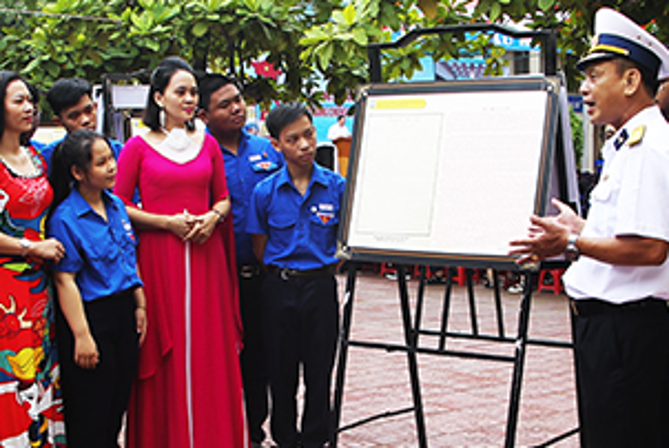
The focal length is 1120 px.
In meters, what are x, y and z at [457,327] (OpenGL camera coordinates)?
(1.28, -1.07, -11.65)

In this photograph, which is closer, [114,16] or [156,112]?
[156,112]

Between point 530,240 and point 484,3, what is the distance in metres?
2.74

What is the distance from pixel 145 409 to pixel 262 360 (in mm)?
808

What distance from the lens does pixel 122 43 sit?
8175mm

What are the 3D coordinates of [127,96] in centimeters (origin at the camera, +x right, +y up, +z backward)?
(-143, 88, -781)

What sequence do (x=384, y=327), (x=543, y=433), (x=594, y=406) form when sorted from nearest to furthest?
(x=594, y=406), (x=543, y=433), (x=384, y=327)

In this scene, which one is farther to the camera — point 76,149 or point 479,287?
point 479,287

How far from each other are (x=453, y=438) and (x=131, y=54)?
11.8 ft

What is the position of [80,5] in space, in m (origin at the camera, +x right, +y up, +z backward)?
(-1.86, 1.60, -8.32)

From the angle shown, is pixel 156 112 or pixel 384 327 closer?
pixel 156 112

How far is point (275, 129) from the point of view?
5.63 metres

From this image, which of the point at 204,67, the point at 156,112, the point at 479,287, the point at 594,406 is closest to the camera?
the point at 594,406

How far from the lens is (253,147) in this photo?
595cm

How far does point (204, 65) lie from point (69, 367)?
376cm

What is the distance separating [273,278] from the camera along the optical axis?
5.66 m

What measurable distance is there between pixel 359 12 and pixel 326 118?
1548 cm

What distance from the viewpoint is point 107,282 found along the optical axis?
498 centimetres

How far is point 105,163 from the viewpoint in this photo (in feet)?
16.3

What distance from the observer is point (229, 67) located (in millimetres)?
8193

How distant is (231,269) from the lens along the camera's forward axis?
18.5ft

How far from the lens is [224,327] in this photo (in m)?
5.54

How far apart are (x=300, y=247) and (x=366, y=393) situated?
8.96ft
